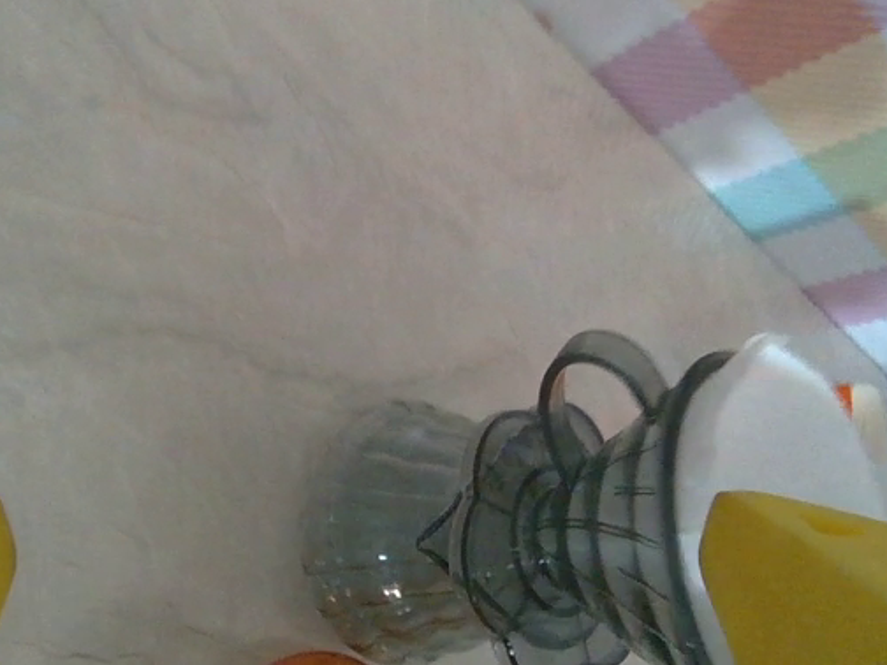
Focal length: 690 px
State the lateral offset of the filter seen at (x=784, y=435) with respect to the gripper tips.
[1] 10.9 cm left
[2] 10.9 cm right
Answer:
2
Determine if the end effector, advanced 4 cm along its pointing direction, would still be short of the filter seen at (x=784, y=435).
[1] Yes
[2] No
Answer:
1
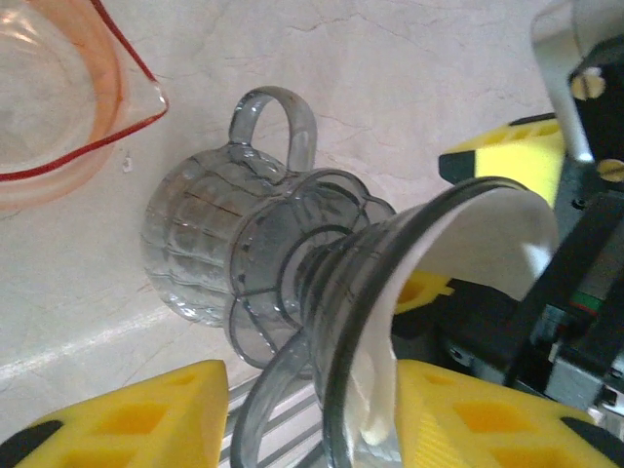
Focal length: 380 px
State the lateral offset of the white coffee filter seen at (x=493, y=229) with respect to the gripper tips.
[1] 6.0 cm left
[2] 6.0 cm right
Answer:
2
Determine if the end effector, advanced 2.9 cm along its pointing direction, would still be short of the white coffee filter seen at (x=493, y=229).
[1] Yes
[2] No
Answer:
1
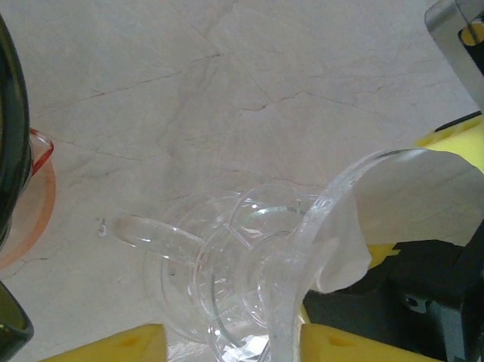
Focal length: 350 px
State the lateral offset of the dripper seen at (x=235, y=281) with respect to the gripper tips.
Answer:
0.4 cm right
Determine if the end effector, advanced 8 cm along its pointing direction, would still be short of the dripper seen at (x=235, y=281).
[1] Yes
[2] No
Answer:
1
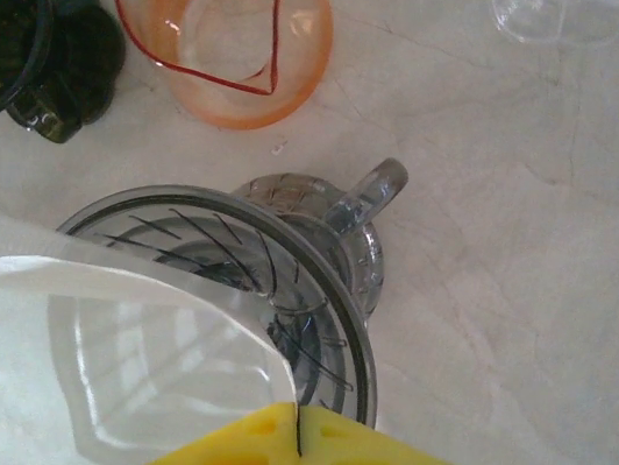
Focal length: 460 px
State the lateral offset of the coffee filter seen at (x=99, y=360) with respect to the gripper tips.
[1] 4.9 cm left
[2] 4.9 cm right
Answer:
1
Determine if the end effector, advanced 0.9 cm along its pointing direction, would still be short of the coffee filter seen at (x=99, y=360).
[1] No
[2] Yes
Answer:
2
